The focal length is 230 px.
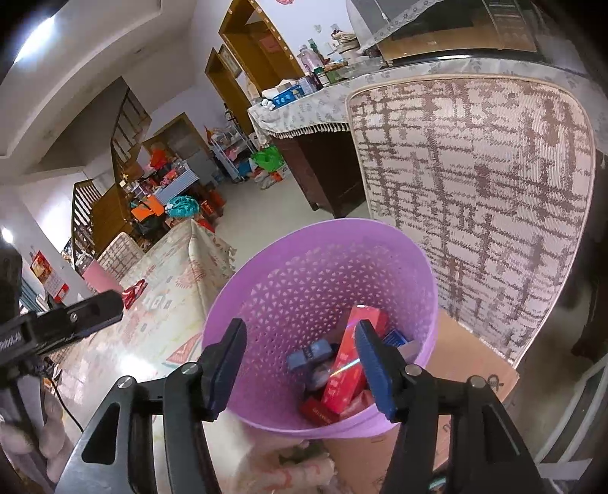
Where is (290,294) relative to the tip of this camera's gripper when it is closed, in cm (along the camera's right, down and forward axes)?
(-1.3, 0.4, 16.4)

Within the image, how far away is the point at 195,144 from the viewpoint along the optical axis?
406.5 cm

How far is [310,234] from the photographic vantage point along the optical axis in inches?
10.25

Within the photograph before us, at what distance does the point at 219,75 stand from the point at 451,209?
162.56 inches

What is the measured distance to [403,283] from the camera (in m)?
0.226

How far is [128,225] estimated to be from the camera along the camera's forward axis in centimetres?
300.7

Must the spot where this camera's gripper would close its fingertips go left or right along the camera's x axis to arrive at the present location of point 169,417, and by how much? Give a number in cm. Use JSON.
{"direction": "left", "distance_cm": 4.0}

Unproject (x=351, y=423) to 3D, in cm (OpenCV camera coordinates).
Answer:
(2.9, 9.0, 10.5)

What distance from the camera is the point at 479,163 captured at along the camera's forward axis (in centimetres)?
20.4

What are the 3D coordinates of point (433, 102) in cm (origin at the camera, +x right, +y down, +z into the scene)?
(17.5, -21.0, 21.5)

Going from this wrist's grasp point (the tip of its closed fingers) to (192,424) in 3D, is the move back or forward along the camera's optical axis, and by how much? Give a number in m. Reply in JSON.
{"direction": "back", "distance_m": 0.080}

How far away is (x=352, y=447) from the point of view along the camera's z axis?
0.264 m

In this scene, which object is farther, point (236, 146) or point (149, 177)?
point (236, 146)

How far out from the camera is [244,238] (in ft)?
7.149

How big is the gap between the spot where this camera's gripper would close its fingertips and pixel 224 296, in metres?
0.139

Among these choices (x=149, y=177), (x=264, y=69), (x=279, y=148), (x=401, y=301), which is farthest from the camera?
(x=149, y=177)

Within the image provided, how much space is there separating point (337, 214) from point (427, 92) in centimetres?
142.4

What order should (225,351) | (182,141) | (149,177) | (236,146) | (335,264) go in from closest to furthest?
(225,351) < (335,264) < (149,177) < (236,146) < (182,141)

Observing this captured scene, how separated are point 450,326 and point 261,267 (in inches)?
12.79

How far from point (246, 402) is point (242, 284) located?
0.427 ft

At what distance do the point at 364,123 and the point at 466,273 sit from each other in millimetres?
309

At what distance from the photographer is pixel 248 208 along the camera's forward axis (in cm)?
274.6

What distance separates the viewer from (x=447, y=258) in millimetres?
342

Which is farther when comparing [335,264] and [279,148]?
[279,148]

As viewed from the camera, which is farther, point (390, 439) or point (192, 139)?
point (192, 139)

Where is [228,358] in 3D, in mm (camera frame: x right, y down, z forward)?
(-29, 39, 86)

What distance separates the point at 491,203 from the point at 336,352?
11.37 inches
